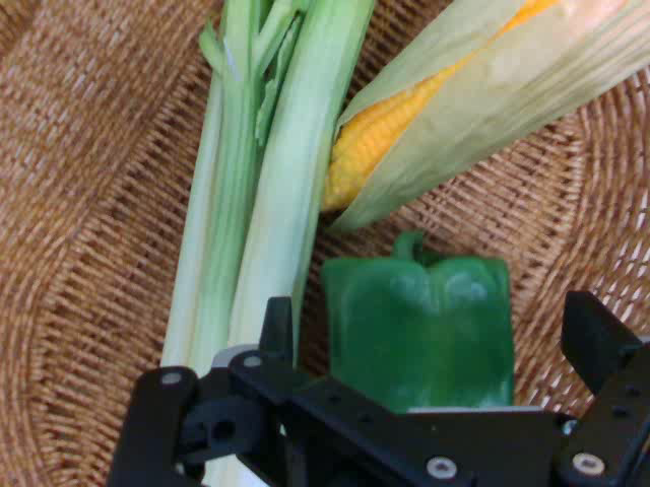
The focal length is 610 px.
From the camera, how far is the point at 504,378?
189 millimetres

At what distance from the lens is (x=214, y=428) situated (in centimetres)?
13.0

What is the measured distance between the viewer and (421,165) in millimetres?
207

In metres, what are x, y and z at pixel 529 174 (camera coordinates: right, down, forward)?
(0.084, -0.029, 0.256)

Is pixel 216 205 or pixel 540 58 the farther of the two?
pixel 216 205

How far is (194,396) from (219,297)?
8.5 centimetres

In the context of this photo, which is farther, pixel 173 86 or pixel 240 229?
pixel 173 86

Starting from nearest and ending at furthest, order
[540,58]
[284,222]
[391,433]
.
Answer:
[391,433] < [540,58] < [284,222]

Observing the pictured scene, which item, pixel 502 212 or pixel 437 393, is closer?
pixel 437 393

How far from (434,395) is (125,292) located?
13.6 centimetres

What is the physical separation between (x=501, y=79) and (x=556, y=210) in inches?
3.47

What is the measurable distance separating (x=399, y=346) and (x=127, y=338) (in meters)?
0.123

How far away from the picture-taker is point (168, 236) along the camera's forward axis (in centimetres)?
25.6

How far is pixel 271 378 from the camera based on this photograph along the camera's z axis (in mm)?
130

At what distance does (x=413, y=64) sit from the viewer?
7.83 inches

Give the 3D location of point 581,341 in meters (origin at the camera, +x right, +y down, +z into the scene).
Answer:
(0.070, 0.027, 0.170)

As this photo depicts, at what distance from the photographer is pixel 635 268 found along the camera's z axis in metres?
0.240

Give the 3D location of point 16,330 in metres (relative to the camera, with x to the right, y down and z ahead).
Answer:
(-0.126, 0.036, 0.252)

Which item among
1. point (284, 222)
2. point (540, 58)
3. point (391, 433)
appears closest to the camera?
point (391, 433)

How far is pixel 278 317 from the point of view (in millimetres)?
169

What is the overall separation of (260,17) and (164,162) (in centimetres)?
7.7

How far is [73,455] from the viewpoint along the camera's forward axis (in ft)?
0.814
